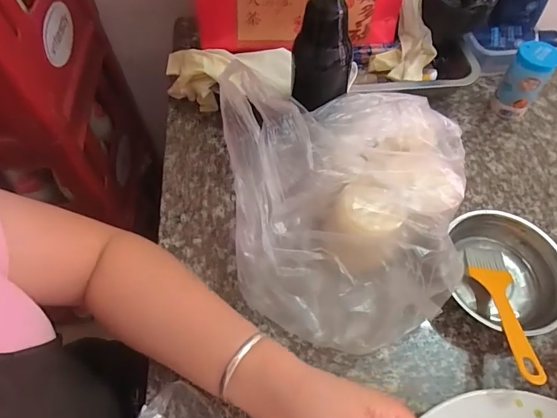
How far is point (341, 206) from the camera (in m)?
0.319
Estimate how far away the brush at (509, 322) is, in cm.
34.6
